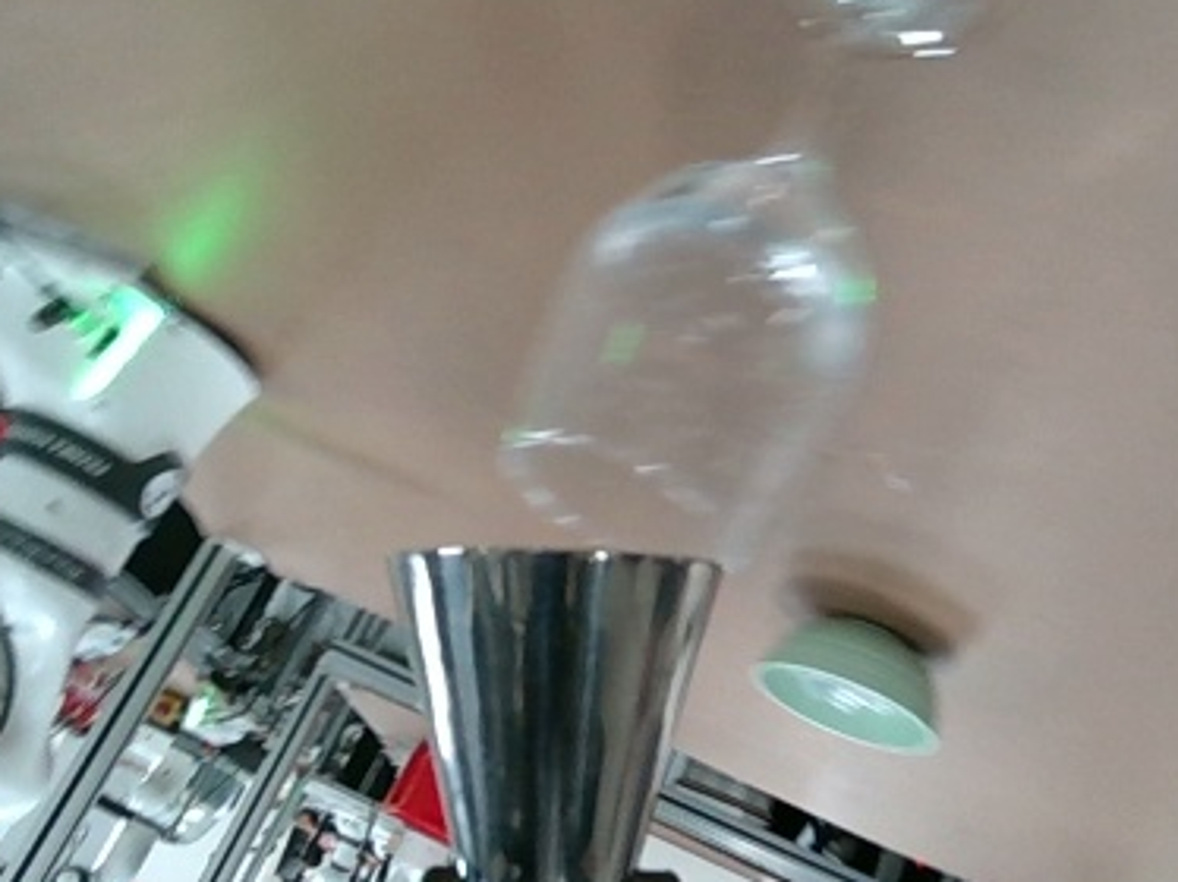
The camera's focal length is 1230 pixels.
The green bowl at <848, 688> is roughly 11.6 centimetres across.
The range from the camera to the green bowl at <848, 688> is 82.8 centimetres.
